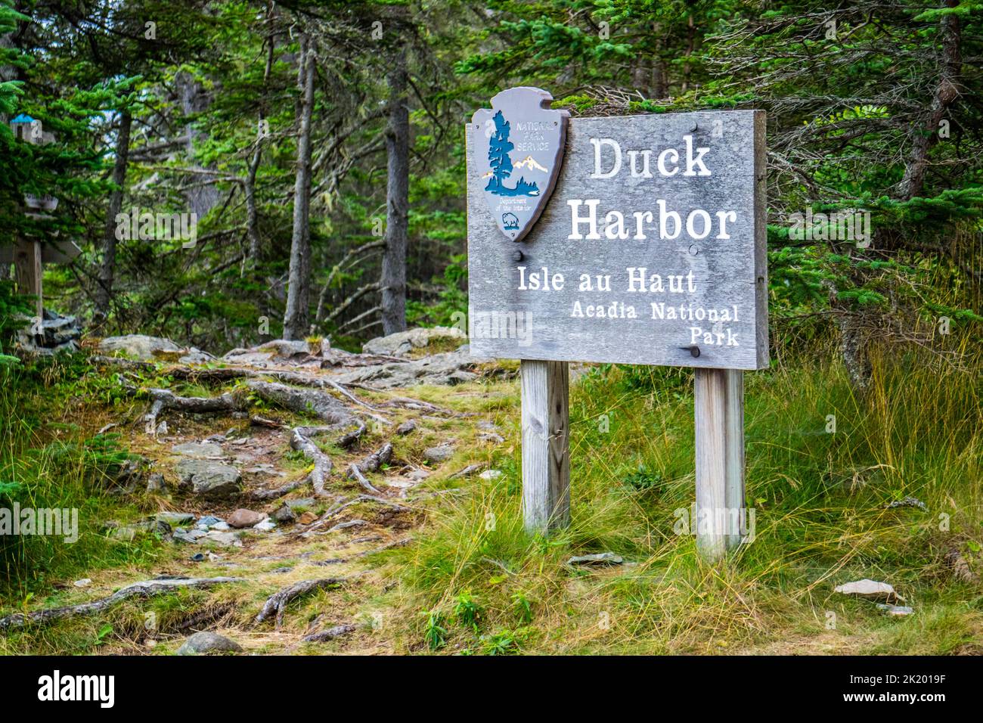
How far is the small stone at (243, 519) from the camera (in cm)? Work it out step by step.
Edges: (227, 518), (265, 518)
Physical size: about 26.9 cm
Apparent size = 265 - 227 = 38 px
Focal length: about 920 px
Depth = focal length * physical size / apparent size = 920 * 26.9 / 38 = 651.3 cm
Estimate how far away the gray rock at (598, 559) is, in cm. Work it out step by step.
Edges: (568, 559), (623, 559)
Physical size: about 29.3 cm
Apparent size = 623 - 568 = 55 px
Depth = focal length * physical size / apparent size = 920 * 29.3 / 55 = 490.1 cm
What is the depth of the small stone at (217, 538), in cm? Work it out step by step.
Edges: (197, 541), (242, 543)
Physical size: about 30.3 cm
Apparent size = sqrt((242 - 197)^2 + (543 - 541)^2) = 45 px
Depth = focal length * physical size / apparent size = 920 * 30.3 / 45 = 619.5 cm
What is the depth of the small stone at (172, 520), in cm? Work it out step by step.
Edges: (155, 518), (195, 520)
Physical size: about 26.9 cm
Apparent size = sqrt((195 - 155)^2 + (520 - 518)^2) = 40 px
Depth = focal length * physical size / apparent size = 920 * 26.9 / 40 = 618.7 cm
